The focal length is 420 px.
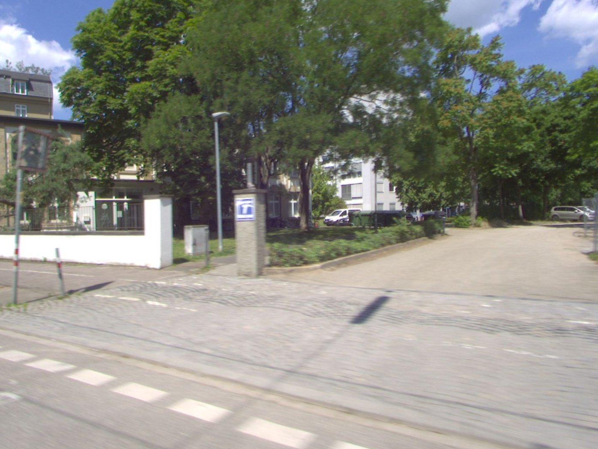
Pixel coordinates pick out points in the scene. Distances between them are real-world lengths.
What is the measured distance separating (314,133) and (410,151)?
6.62m

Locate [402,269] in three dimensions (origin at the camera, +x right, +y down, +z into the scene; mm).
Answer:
(2625, 1105, 11103)

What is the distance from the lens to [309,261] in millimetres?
10458

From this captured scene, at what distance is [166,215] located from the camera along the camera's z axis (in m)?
11.2

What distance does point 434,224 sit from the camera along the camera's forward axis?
81.4 ft

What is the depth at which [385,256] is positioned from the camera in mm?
14127

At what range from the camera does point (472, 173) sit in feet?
109

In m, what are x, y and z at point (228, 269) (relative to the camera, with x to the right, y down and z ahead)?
(-1.83, 1.13, 10.84)

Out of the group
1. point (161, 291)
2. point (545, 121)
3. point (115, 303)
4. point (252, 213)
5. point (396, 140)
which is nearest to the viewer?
point (115, 303)

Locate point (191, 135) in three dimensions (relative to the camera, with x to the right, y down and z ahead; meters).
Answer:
(-4.68, -3.70, 18.03)

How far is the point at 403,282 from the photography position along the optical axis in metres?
9.12

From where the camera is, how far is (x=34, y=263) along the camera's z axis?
1317 centimetres

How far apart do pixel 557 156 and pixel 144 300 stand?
42.1 m

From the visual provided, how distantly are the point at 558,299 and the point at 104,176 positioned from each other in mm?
21888

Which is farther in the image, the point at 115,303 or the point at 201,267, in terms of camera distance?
the point at 201,267

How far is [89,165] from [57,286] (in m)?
15.8

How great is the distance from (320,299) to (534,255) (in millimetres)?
11312

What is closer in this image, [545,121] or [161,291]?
[161,291]

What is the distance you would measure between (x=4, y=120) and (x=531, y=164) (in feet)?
127

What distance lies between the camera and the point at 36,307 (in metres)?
7.07

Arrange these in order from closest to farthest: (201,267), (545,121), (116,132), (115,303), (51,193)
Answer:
(115,303) → (201,267) → (51,193) → (116,132) → (545,121)

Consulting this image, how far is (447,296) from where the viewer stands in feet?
25.1

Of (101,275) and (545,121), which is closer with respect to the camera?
(101,275)
